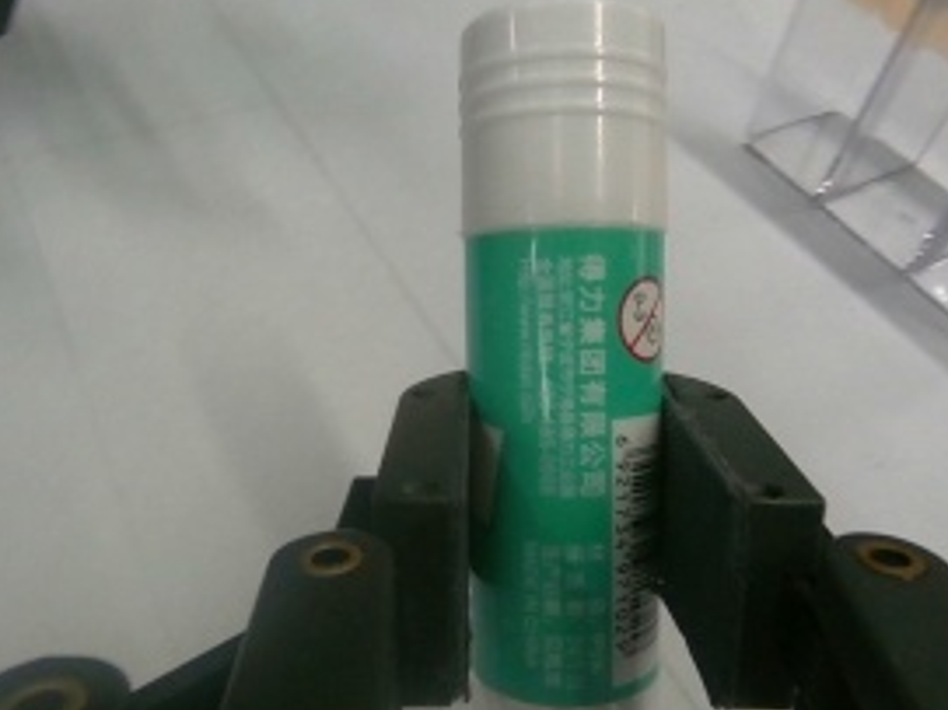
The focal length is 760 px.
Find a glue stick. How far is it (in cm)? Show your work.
Pixel: (561, 57)
Edge pixels: (477, 405), (659, 405)
Span in pixels = 659 - 477 = 182 px
Real span: about 2.2 cm
Depth = focal length * real span / span in pixels = 760 * 2.2 / 182 = 9.2 cm
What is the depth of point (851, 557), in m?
0.071
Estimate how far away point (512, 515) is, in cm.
9.1
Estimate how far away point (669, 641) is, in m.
0.172
